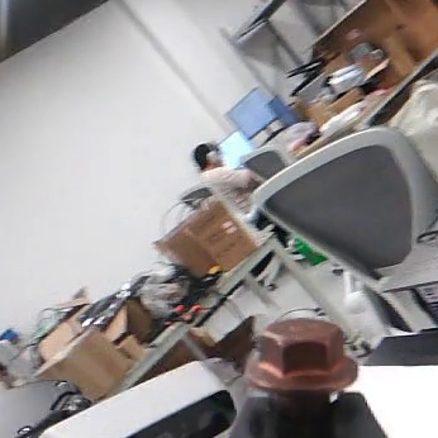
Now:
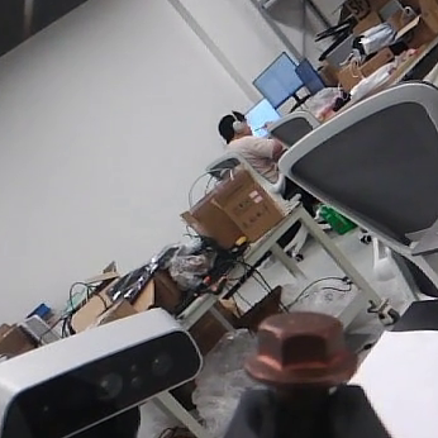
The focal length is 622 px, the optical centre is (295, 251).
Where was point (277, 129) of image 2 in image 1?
[250, 161]
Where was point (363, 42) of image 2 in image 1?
[334, 82]
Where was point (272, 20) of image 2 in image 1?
[245, 56]
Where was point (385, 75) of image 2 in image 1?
[355, 113]
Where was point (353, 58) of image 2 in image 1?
[324, 97]
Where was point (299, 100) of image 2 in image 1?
[272, 133]
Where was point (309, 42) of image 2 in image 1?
[281, 78]
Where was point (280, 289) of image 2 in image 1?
[252, 318]
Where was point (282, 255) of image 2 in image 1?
[255, 284]
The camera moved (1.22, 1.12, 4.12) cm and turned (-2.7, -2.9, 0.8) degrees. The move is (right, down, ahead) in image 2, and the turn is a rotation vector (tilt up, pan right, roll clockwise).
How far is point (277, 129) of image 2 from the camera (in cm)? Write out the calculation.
In image 1: (250, 161)
Lens distortion: small
With the camera's turn undone = (250, 161) rotated by (2.7, 2.9, -0.8) degrees = (280, 132)
Shift in x = 280 - 277 = 3 px, too small to triangulate
Estimated depth ≈ 353.7 cm
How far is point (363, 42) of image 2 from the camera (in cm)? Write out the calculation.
In image 1: (334, 82)
Lens distortion: small
With the camera's turn undone = (334, 82) rotated by (2.7, 2.9, -0.8) degrees = (364, 48)
Shift in y = 48 - 42 = 6 px, too small to triangulate
Estimated depth ≈ 367.8 cm
